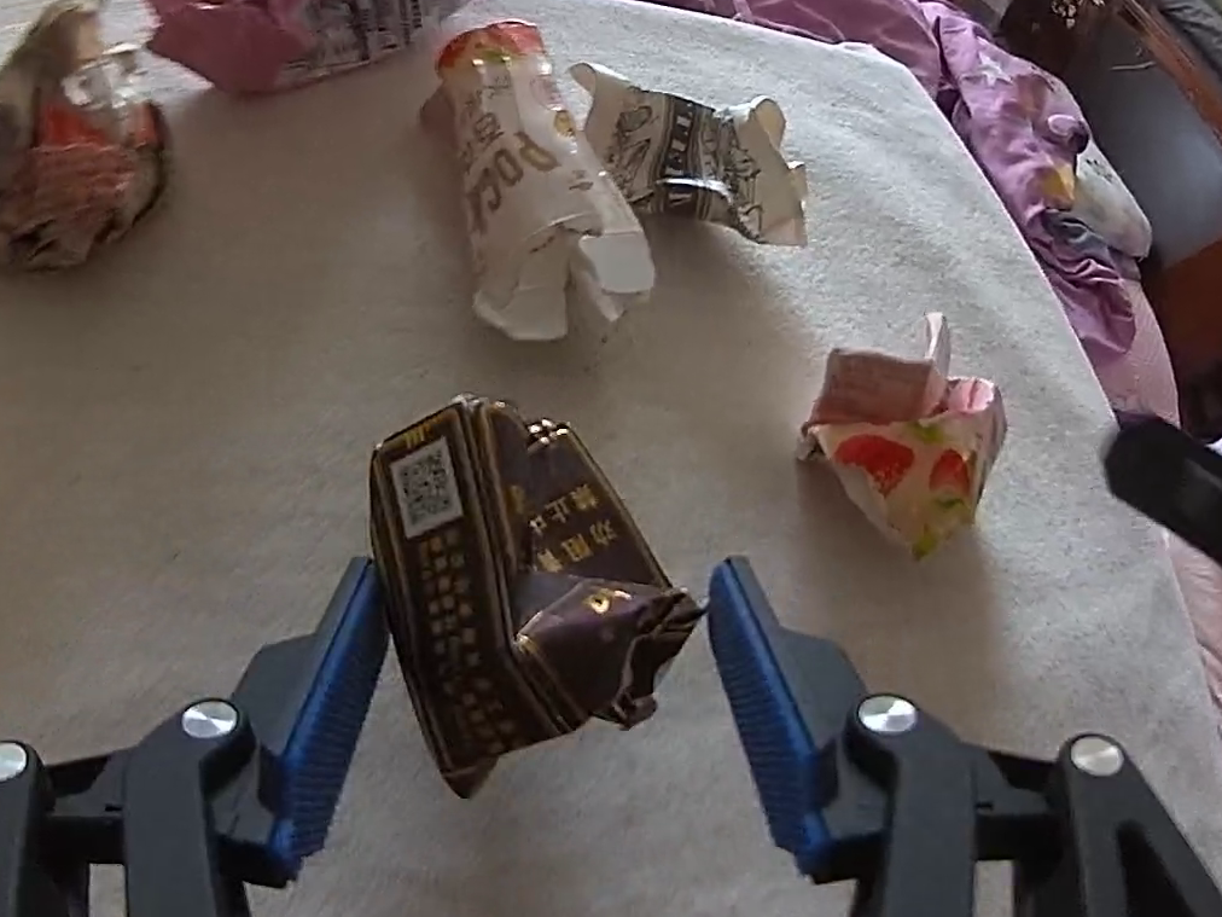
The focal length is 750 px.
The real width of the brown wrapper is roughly 4 cm.
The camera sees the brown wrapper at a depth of 11 cm.
